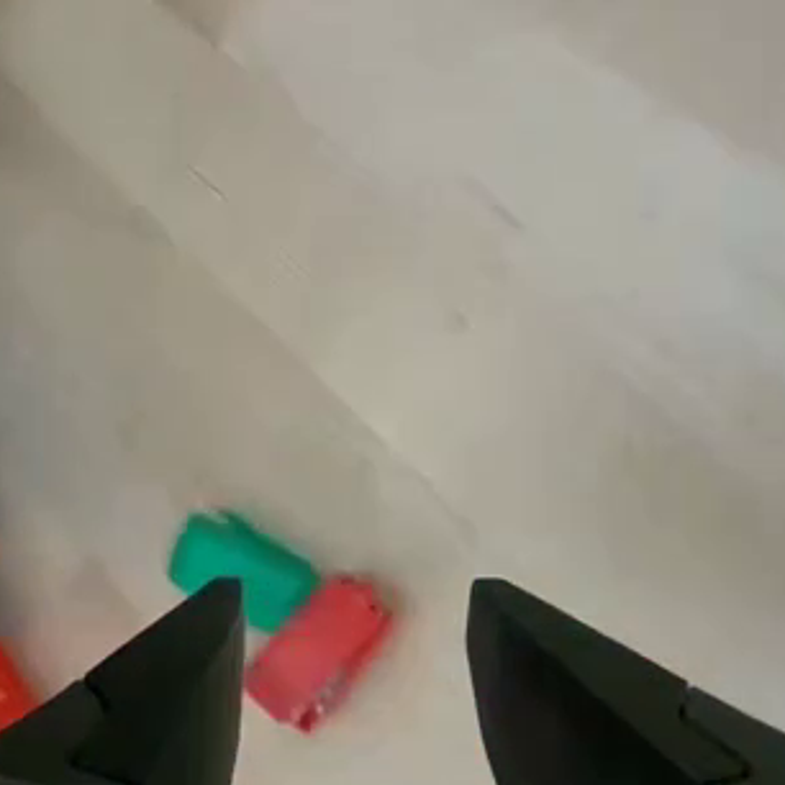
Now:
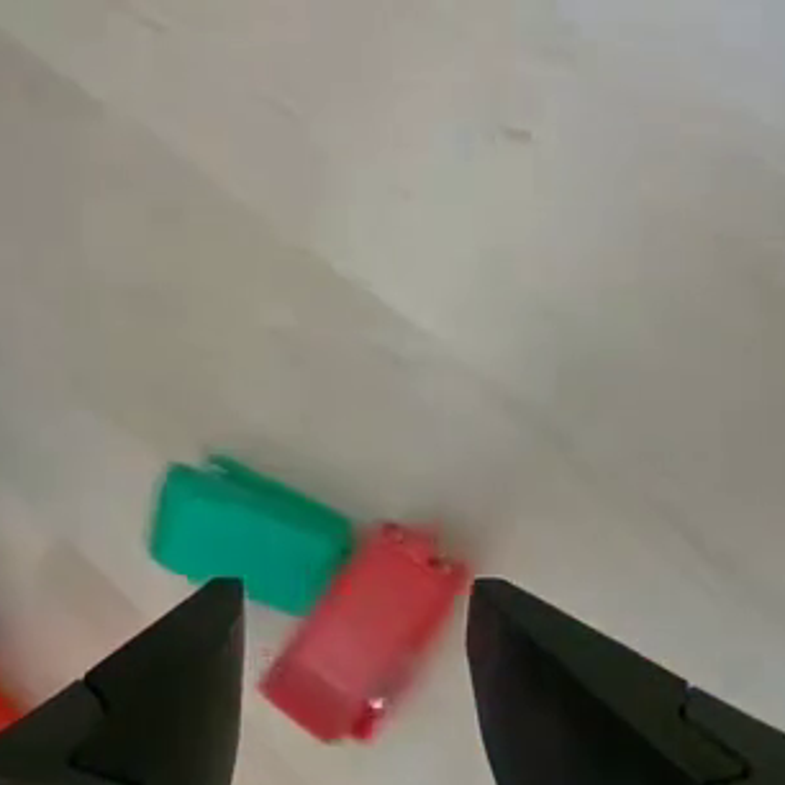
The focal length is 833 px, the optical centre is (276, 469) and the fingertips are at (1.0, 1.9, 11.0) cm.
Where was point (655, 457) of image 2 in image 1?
[530, 550]
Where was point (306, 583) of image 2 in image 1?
[278, 611]
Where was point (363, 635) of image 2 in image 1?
[314, 650]
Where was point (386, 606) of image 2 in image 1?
[335, 634]
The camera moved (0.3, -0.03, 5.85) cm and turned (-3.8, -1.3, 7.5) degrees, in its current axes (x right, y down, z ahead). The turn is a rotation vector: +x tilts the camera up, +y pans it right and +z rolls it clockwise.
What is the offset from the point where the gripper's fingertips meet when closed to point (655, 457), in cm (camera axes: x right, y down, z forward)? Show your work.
Same point in image 1: (530, 550)
Lens distortion: small
With the camera's turn undone = (530, 550) rotated by (3.8, 1.3, -7.5) degrees = (555, 460)
Shift in x = 555 - 655 = -100 px
Pixels from centre = 555 - 276 = 279 px
Depth = (focal length · move right - pixels from centre · move ahead) / shift = (833 · 0.3 - 279 · 5.85) / (-100) = (249.9 - 1632.15) / (-100) = -1382.25 / (-100) = 13.8 cm
Right of the camera = (x - centre x) · depth / focal length = (655 - 276) · 13.8 / 833 = 6.3 cm
Down from the camera = (y - centre y) · depth / focal length = (457 - 469) · 13.8 / 833 = -0.2 cm
Offset = (right, down, depth) - fingertips = (6.3, -0.2, 13.8) - (1.0, 1.9, 11.0) = (5.3, -2.1, 2.8) cm
Between the fingers? no
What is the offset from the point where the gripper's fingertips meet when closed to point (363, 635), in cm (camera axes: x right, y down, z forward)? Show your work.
Same point in image 1: (314, 650)
Lens distortion: small
With the camera's turn undone = (314, 650) rotated by (3.8, 1.3, -7.5) degrees = (352, 586)
Shift in y = 586 - 635 = -49 px
Pixels from centre = 586 - 469 = 117 px
Depth = (focal length · move down - pixels from centre · move ahead) / shift = (833 · (-0.03) - 117 · 5.85) / (-49) = (-24.99 - 684.45) / (-49) = -709.44 / (-49) = 14.5 cm
Right of the camera = (x - centre x) · depth / focal length = (363 - 276) · 14.5 / 833 = 1.5 cm
Down from the camera = (y - centre y) · depth / focal length = (635 - 469) · 14.5 / 833 = 2.9 cm
Offset = (right, down, depth) - fingertips = (1.5, 2.9, 14.5) - (1.0, 1.9, 11.0) = (0.5, 1.0, 3.5) cm
Between the fingers? no
